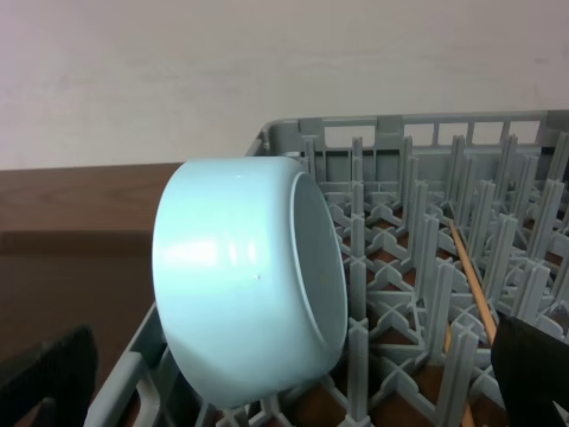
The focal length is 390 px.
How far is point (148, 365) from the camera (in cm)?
19.4
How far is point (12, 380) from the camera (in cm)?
7.4
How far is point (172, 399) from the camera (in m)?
0.212
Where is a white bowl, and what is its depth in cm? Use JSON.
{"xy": [249, 282], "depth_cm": 13.4}
